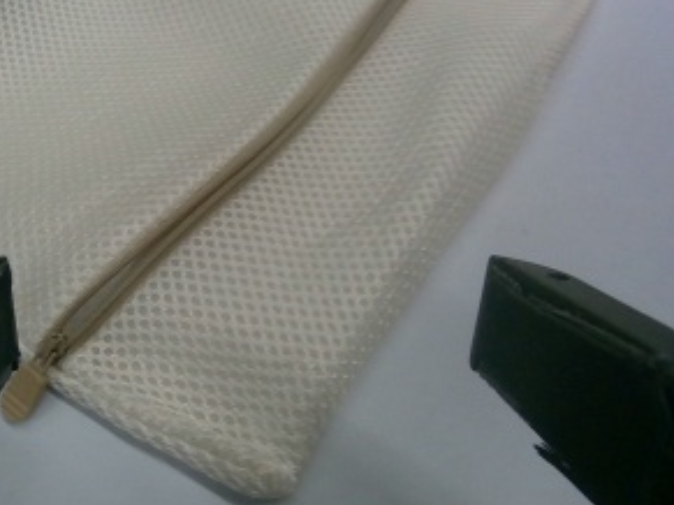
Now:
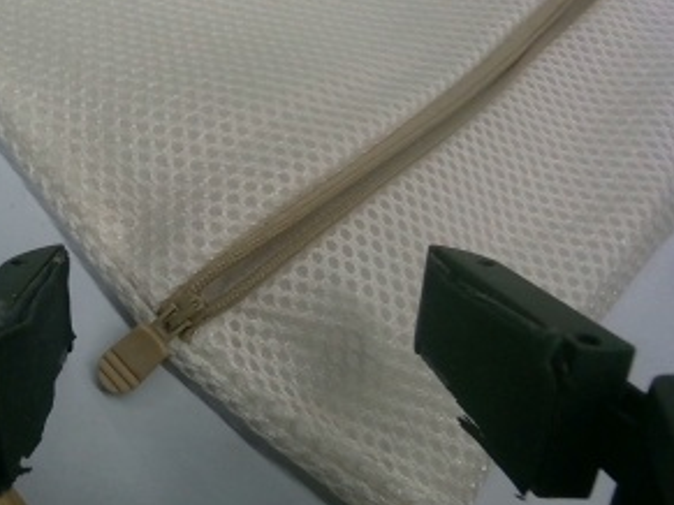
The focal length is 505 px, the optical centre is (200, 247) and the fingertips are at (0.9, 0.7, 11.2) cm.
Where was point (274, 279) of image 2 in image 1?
[121, 308]
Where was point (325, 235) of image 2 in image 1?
[159, 266]
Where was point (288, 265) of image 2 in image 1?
[131, 295]
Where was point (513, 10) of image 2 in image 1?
[310, 60]
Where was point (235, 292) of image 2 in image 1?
[93, 325]
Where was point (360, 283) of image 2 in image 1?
[188, 297]
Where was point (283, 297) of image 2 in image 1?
[130, 321]
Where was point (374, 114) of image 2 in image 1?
[195, 168]
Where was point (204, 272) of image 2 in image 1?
[63, 315]
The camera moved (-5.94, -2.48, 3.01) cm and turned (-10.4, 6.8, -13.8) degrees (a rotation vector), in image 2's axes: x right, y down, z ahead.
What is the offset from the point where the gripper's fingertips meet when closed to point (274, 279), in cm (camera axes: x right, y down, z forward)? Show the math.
Match in image 1: (121, 308)
Lens distortion: small
Corrected for the turn = (121, 308) rotated by (10.4, -6.8, 13.8) degrees = (57, 189)
Parallax in x = 57 - 274 = -217 px
Pixels from centre = 57 - 200 = -143 px
Depth = (focal length * move right - pixels from centre * move ahead) / parallax = (505 * (-5.94) - (-143) * 3.01) / (-217) = (-2999.7 - (-430.43)) / (-217) = -2569.27 / (-217) = 11.8 cm
Right of the camera = (x - centre x) * depth / focal length = (274 - 200) * 11.8 / 505 = 1.7 cm
Down from the camera = (y - centre y) * depth / focal length = (279 - 247) * 11.8 / 505 = 0.7 cm
Offset = (right, down, depth) - fingertips = (1.7, 0.7, 11.8) - (0.9, 0.7, 11.2) = (0.8, 0.0, 0.6) cm
Between the fingers? maybe
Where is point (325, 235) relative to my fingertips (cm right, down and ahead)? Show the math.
Match in image 1: (159, 266)
Lens distortion: small
Corrected for the turn = (159, 266) rotated by (10.4, -6.8, 13.8) degrees = (105, 156)
Parallax in x = 105 - 325 = -220 px
Pixels from centre = 105 - 200 = -95 px
Depth = (focal length * move right - pixels from centre * move ahead) / parallax = (505 * (-5.94) - (-95) * 3.01) / (-220) = (-2999.7 - (-285.95)) / (-220) = -2713.75 / (-220) = 12.3 cm
Right of the camera = (x - centre x) * depth / focal length = (325 - 200) * 12.3 / 505 = 3.0 cm
Down from the camera = (y - centre y) * depth / focal length = (235 - 247) * 12.3 / 505 = -0.3 cm
Offset = (right, down, depth) - fingertips = (3.0, -0.3, 12.3) - (0.9, 0.7, 11.2) = (2.1, -1.0, 1.1) cm
Between the fingers? maybe
